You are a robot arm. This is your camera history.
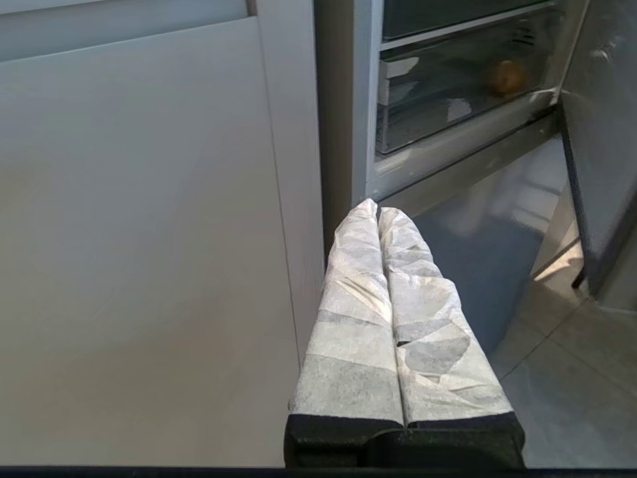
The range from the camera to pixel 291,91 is 50.6 cm.
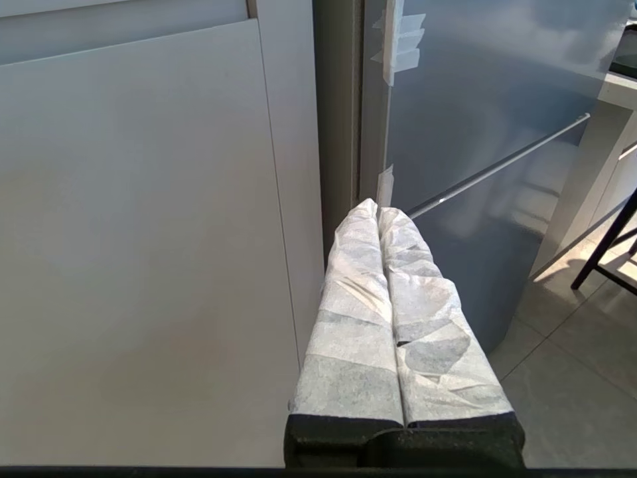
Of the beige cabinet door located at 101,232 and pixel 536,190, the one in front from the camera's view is the beige cabinet door located at 101,232.
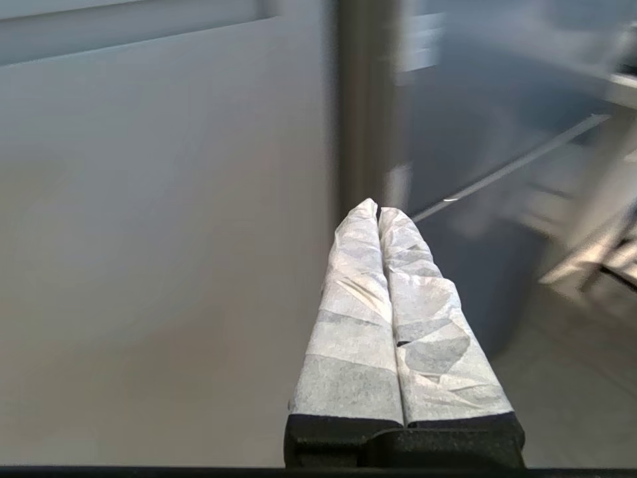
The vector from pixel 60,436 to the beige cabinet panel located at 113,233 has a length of 30.8 cm.
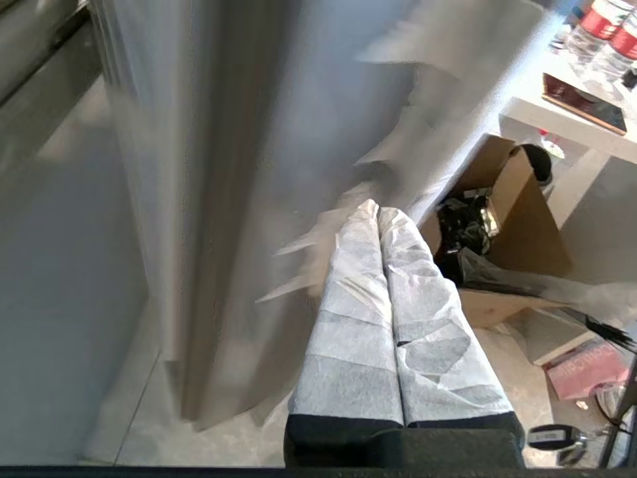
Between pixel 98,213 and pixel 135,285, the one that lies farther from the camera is pixel 135,285.
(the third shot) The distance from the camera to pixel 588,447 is 115.7 cm.
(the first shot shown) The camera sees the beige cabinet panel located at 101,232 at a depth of 45.1 cm.
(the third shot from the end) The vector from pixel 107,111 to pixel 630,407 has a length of 152.6 cm.
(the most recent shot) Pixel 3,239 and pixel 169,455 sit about 78.7 cm from each other.
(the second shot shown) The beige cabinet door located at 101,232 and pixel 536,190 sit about 83.1 cm from each other.
